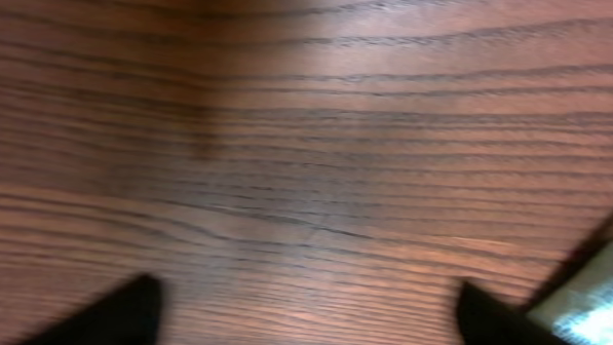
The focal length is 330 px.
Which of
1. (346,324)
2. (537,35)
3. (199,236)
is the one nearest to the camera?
(537,35)

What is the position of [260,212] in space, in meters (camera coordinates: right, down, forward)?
(-0.019, 0.016, 0.134)

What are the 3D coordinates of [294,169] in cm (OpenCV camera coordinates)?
(-0.5, -0.1, 12.7)

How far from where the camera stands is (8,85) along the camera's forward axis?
0.108 meters

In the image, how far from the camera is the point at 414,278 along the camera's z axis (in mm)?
155

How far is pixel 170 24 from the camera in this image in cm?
10.3

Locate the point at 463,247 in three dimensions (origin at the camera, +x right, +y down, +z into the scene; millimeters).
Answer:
(70, 34, 149)

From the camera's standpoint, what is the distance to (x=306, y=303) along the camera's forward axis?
0.517 ft

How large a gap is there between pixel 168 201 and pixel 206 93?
0.151ft

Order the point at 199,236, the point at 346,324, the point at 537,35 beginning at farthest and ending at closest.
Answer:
1. the point at 346,324
2. the point at 199,236
3. the point at 537,35

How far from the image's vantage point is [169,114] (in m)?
0.115

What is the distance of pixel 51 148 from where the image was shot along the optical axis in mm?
117

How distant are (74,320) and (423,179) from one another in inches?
4.61

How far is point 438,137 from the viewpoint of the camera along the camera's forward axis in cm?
12.5

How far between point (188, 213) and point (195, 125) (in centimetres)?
3.7

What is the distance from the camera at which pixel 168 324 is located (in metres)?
0.158

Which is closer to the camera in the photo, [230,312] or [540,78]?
[540,78]

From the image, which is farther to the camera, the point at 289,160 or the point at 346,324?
the point at 346,324

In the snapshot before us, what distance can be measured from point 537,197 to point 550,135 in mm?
28

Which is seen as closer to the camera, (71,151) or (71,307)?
(71,151)

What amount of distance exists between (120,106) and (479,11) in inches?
4.82

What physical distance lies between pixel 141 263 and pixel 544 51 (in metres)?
0.175

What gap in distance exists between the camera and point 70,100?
0.363 ft
